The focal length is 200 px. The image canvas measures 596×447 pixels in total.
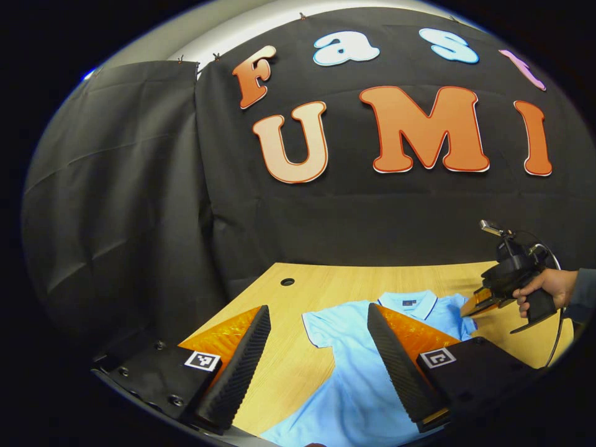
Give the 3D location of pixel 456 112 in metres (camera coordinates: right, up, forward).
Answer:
(0.450, 0.384, 0.351)

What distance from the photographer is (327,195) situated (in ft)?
2.21

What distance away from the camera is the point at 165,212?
0.71 m

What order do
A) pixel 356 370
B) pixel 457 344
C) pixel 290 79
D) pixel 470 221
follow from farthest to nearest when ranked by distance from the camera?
pixel 290 79
pixel 470 221
pixel 356 370
pixel 457 344

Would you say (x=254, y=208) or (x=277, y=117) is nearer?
(x=277, y=117)

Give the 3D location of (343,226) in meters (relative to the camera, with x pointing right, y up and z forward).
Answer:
(0.158, -0.011, 0.686)

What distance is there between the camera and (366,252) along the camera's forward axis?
0.68 m

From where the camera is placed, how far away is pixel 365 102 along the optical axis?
0.48 m

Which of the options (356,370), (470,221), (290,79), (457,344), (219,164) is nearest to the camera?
(457,344)

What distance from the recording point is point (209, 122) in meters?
0.79

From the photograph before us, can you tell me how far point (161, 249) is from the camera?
0.69m

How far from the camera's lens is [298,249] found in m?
0.82

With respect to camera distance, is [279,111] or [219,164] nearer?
[279,111]

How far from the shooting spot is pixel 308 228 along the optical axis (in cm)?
76.0

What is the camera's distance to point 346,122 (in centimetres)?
54.6

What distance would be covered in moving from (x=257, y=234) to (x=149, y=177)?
0.58m

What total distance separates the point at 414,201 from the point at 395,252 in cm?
21.9

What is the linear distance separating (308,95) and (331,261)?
72.3 cm

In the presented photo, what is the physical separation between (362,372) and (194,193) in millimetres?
959

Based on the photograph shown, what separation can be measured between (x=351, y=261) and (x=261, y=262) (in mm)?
427

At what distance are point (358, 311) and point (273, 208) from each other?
53.8 centimetres

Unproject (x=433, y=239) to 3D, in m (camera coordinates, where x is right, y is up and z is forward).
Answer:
(0.445, -0.060, 0.547)

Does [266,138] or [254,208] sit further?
[254,208]
